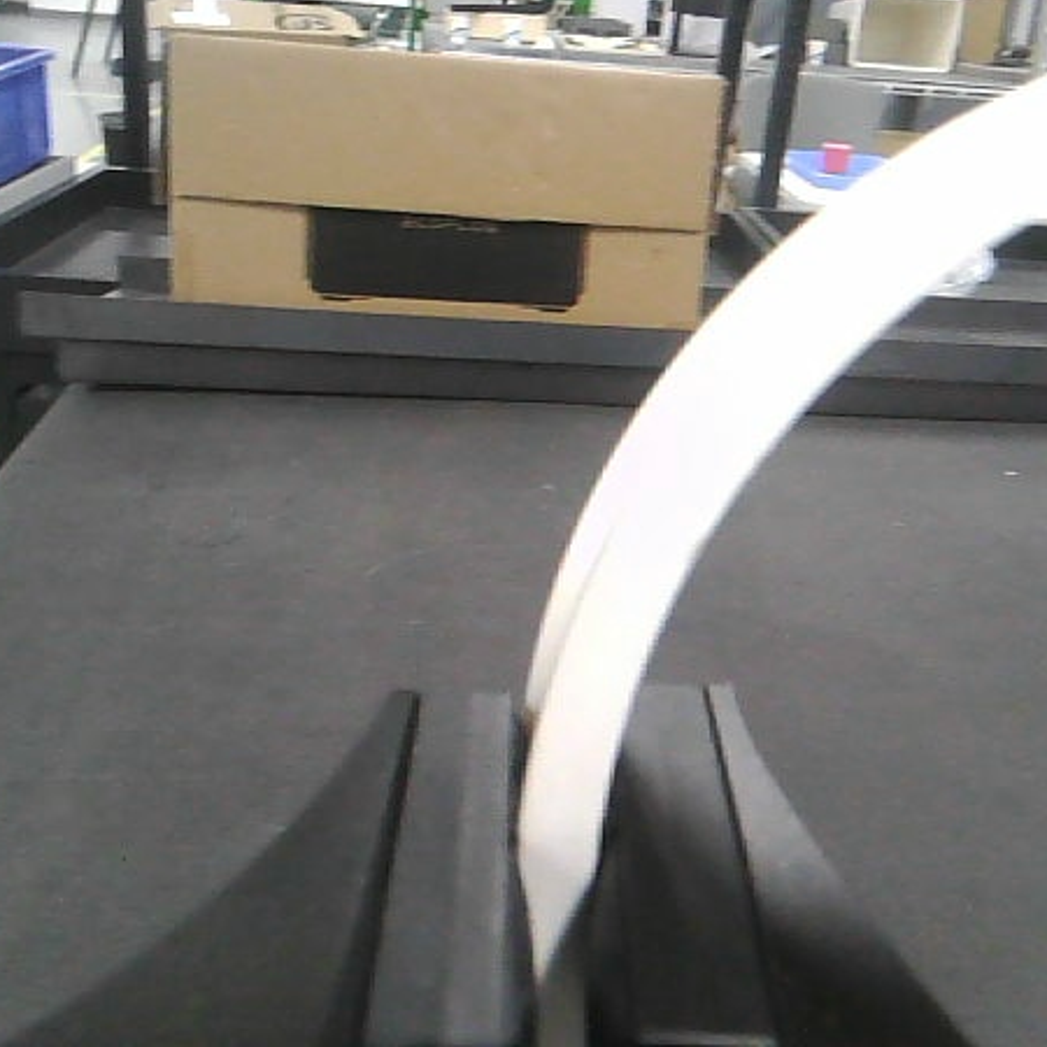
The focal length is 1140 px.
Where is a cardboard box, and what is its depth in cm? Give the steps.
Pixel: (392, 180)
Opposite edges: (172, 165), (710, 208)
Size in the image = √((710 - 172)² + (208 - 165)²) = 540 px
Real size ≈ 44.8 cm
Distance from the camera = focal length · real size / size in the image = 1140 · 44.8 / 540 = 94.6 cm
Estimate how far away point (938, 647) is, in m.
0.72
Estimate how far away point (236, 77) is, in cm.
91.9
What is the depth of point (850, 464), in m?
0.97
